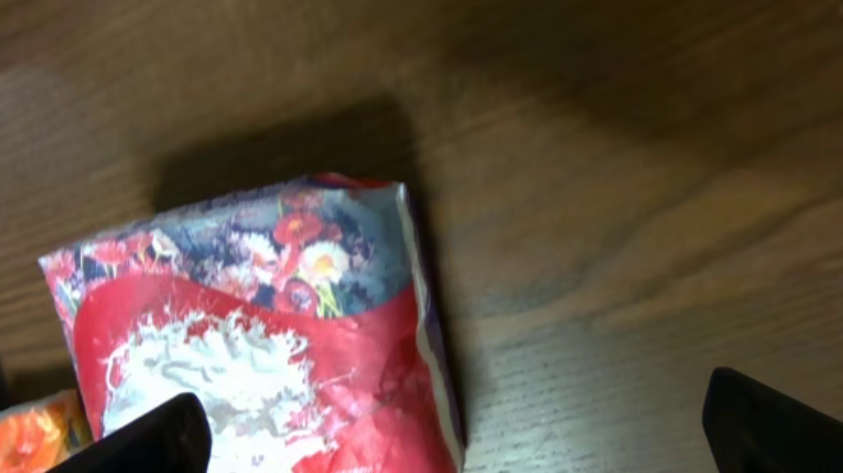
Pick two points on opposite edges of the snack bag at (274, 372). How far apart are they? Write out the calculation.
Physical size ~ 12.6 cm
Edge pixels: (88, 417), (439, 333)
Size in the image = sqrt((439 - 88)**2 + (417 - 333)**2) = 361 px
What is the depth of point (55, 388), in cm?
24.8
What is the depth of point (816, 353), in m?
0.168
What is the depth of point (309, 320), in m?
0.147
